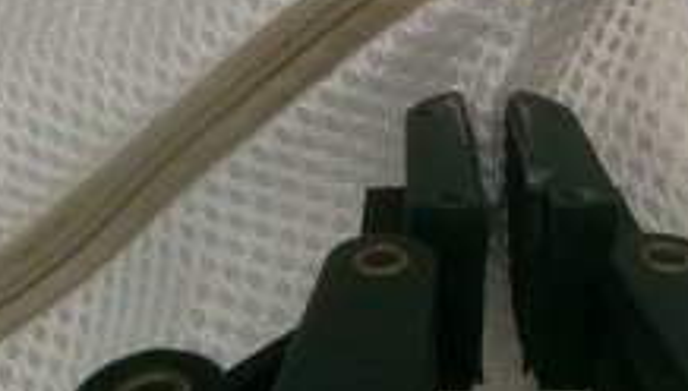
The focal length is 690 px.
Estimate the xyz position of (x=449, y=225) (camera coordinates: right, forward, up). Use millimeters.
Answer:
(12, 74, -3)

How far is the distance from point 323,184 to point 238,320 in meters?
0.023

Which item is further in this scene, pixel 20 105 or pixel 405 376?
pixel 20 105

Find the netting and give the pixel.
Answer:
[497,168]

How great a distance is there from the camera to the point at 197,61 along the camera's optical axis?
117 mm

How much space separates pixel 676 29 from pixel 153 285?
0.285 feet

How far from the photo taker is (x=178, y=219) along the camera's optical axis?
0.109 metres

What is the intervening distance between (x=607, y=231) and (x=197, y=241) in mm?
61

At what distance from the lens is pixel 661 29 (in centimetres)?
9.5

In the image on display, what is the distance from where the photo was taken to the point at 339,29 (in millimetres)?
108

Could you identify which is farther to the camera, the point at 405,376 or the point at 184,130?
the point at 184,130

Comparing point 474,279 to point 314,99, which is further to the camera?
point 314,99

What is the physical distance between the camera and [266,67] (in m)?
0.111

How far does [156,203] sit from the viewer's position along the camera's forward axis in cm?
11.1

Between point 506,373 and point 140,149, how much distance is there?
66 mm

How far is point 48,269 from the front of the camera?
113 mm

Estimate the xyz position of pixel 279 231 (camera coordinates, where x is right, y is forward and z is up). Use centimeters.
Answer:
(-0.9, 10.4, -0.5)

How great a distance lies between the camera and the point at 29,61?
127 mm
